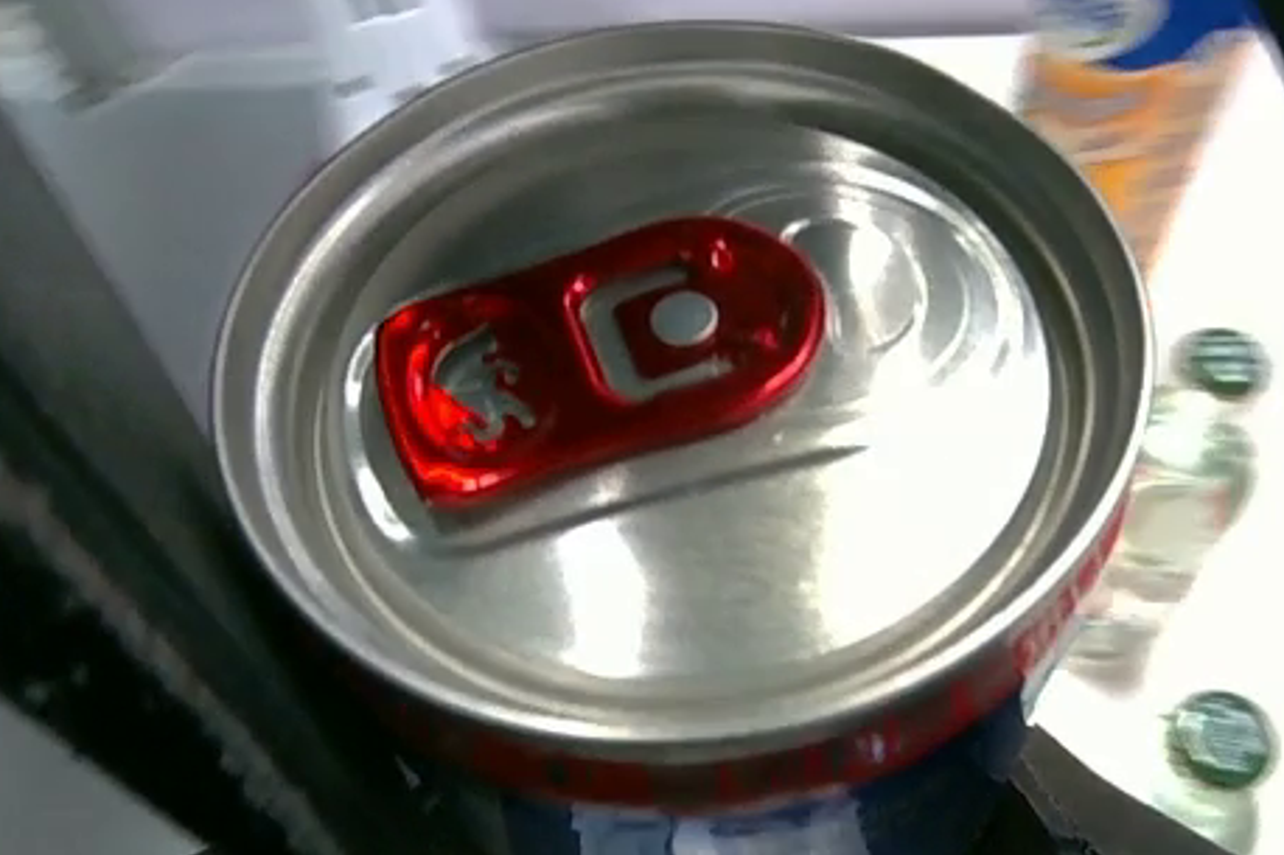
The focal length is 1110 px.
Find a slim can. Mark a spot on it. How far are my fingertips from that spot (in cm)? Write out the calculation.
Where the fingertips would meet: at (748, 700), depth ≈ 14.9 cm
Slim can: at (682, 388), depth ≈ 6.1 cm
Forward = object depth - fingertip depth = 6.1 - 14.9 = -8.8 cm
Right of the fingertips ≈ 0.0 cm
Down from the fingertips ≈ -2.8 cm
Distance = sqrt(forward^2 + right^2 + down^2) = sqrt((-8.8)^2 + 0.0^2 + (-2.8)^2) = 9.2 cm
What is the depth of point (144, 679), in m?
0.05
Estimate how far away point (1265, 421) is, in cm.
55.0
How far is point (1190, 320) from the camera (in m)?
0.58
